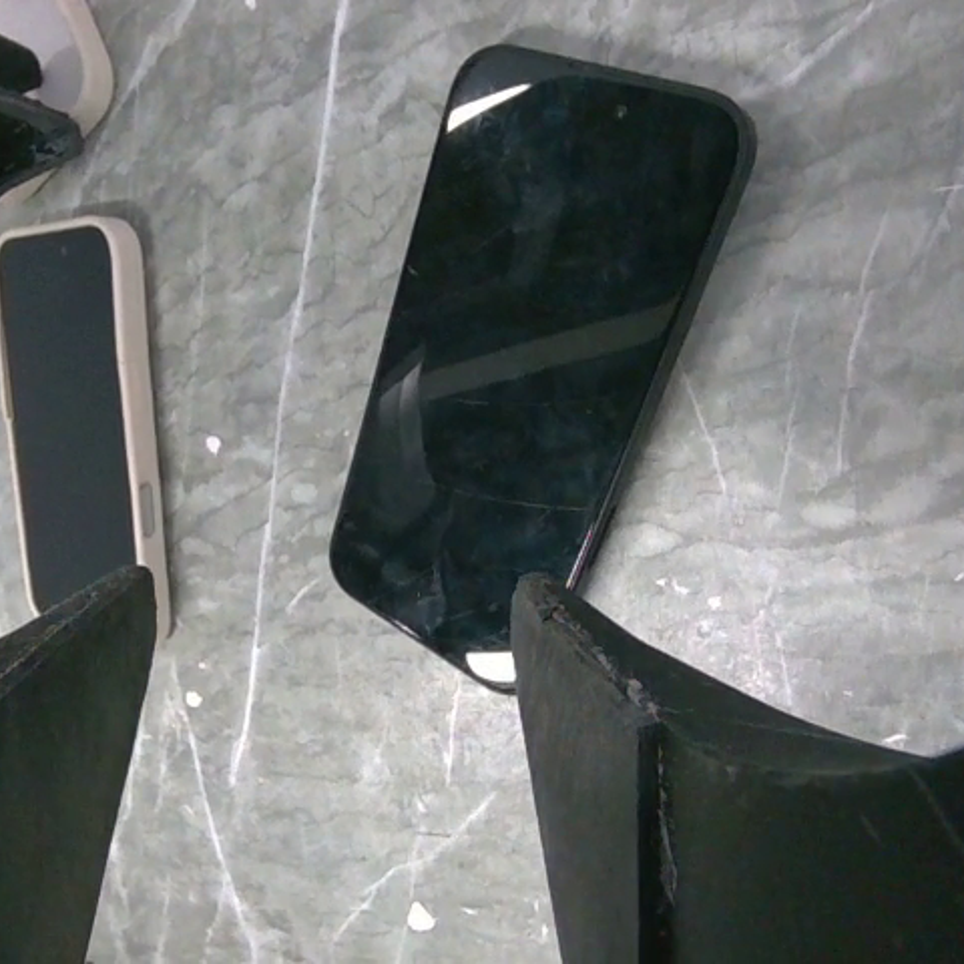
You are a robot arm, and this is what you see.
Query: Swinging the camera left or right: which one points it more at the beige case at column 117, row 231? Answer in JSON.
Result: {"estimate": "left"}
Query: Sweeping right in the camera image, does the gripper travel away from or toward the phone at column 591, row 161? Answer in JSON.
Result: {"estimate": "toward"}
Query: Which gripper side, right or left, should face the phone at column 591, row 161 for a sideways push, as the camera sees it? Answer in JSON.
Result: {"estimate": "right"}
